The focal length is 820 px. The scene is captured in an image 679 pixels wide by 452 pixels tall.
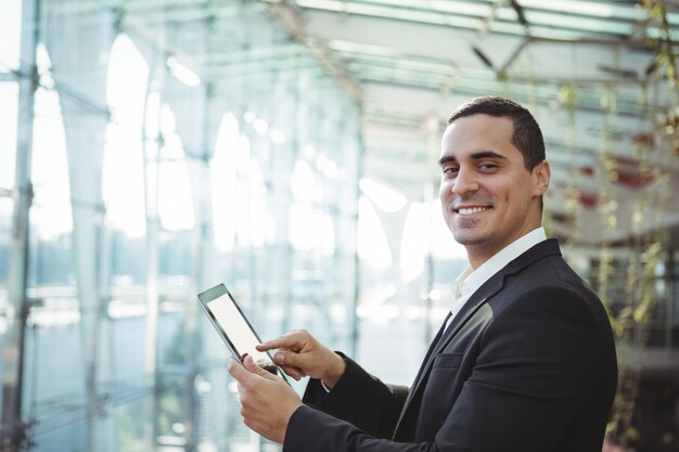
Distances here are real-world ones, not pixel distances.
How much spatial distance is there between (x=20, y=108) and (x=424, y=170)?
14.5m

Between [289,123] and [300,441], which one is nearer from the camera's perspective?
[300,441]

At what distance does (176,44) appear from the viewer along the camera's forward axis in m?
6.32

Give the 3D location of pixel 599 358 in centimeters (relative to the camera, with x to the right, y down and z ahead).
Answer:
(39, 20, 125)

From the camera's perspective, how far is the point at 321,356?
1.68 metres

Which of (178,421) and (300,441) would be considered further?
(178,421)

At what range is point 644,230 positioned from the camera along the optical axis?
1439cm

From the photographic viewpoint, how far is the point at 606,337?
1.28m

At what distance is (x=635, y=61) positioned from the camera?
7.78 metres

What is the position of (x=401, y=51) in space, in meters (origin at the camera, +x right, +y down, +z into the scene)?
(0.70, -1.95, 9.14)

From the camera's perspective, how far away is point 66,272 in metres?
4.66

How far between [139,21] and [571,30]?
410 cm

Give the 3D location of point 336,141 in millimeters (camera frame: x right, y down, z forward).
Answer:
(-43, -1347, 13062)

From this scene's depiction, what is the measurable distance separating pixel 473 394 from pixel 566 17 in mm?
6844

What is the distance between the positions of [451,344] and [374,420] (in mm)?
413

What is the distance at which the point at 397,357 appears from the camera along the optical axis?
17062mm

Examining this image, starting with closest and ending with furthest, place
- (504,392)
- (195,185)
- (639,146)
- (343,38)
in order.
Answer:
(504,392)
(639,146)
(195,185)
(343,38)

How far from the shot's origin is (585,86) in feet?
28.5

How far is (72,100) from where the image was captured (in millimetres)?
4664

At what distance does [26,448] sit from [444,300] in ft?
42.3

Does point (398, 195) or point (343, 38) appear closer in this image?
point (343, 38)

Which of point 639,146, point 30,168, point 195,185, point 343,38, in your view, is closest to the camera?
point 30,168

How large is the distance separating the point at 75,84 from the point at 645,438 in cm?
1476
